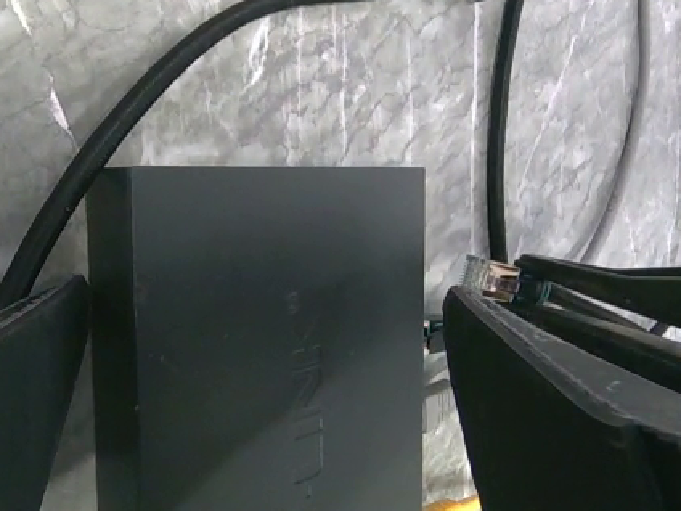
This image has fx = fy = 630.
What's the distance from my viewpoint to point (x=370, y=113)?
(A) 5.4 centimetres (B) 13.6 centimetres (C) 21.5 centimetres (D) 8.6 centimetres
Answer:
(C) 21.5 centimetres
What's the distance from my viewpoint to point (x=545, y=216)?
(A) 45.3 centimetres (B) 30.5 centimetres (C) 67.4 centimetres (D) 100.2 centimetres
Answer:
(B) 30.5 centimetres
What's the distance from my viewpoint to point (x=193, y=116)?
(A) 16.8 centimetres (B) 24.6 centimetres
Answer:
(A) 16.8 centimetres
